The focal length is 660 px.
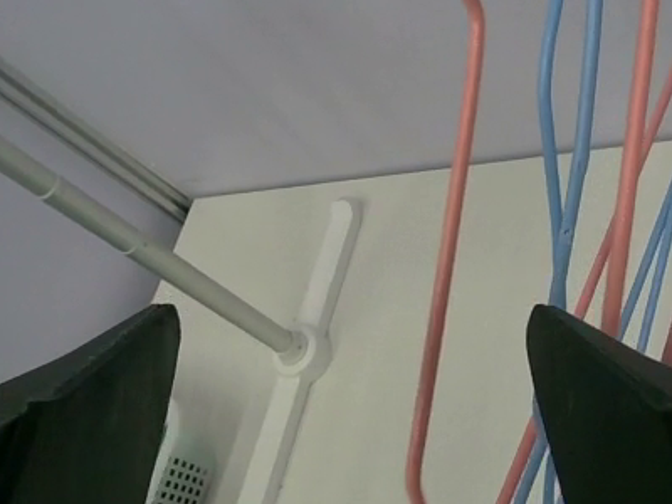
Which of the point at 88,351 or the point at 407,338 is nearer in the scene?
the point at 88,351

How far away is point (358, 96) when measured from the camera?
0.660 meters

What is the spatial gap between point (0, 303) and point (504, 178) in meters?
0.606

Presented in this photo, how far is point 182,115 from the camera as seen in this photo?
782 mm

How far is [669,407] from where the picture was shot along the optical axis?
87mm

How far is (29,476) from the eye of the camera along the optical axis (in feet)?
0.282

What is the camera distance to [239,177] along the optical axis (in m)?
0.894

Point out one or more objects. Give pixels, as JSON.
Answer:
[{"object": "red hanger", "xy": [451, 232]}]

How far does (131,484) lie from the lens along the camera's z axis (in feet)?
0.404

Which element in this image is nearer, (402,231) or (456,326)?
(456,326)

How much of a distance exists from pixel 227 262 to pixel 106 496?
0.765 meters

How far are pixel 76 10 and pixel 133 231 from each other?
0.914ft

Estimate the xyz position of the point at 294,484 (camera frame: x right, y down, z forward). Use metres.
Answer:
(-0.039, 0.224, 0.640)

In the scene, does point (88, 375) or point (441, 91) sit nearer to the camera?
point (88, 375)

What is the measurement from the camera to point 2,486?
80 millimetres

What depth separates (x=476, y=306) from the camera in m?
0.624

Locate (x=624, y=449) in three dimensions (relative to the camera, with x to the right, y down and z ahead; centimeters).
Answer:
(4.3, 3.0, 9.8)

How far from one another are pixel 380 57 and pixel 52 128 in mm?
467
